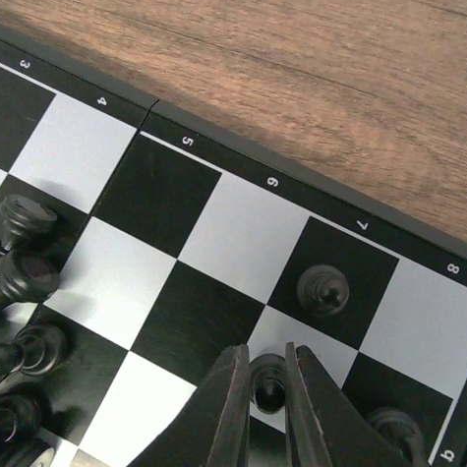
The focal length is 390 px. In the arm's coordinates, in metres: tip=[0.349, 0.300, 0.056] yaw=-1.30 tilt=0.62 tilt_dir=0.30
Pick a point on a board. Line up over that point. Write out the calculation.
Board: at (193, 228)
Going straight down, the gripper lands at: (266, 360)
Error right in the image ≈ -0.024 m
Error up in the image ≈ 0.040 m
Image right, in the arm's axes = (cos(yaw), sin(yaw)) = (cos(-1.30), sin(-1.30)) = (0.267, -0.964)
Image up, in the arm's axes = (-sin(yaw), cos(yaw)) = (0.964, 0.267)
Move = error right * image right + error up * image up = -0.024 * (0.267, -0.964) + 0.040 * (0.964, 0.267) = (0.032, 0.034) m
New position = tip + move = (0.349, 0.300) + (0.032, 0.034) = (0.381, 0.334) m
Distance to move = sqrt(0.032^2 + 0.034^2) = 0.047 m
Lined up before moving (within 0.02 m)? 0.047 >= 0.02, so no
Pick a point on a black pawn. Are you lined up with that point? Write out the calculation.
Black pawn: at (323, 285)
Going straight down, the gripper lands at: (266, 360)
Error right in the image ≈ 0.014 m
Error up in the image ≈ 0.021 m
Image right, in the arm's axes = (cos(yaw), sin(yaw)) = (cos(-1.30), sin(-1.30)) = (0.267, -0.964)
Image up, in the arm's axes = (-sin(yaw), cos(yaw)) = (0.964, 0.267)
Move = error right * image right + error up * image up = 0.014 * (0.267, -0.964) + 0.021 * (0.964, 0.267) = (0.024, -0.008) m
New position = tip + move = (0.349, 0.300) + (0.024, -0.008) = (0.373, 0.292) m
Distance to move = sqrt(0.024^2 + (-0.008)^2) = 0.025 m
Lined up (within 0.02 m)? 0.025 >= 0.02, so no
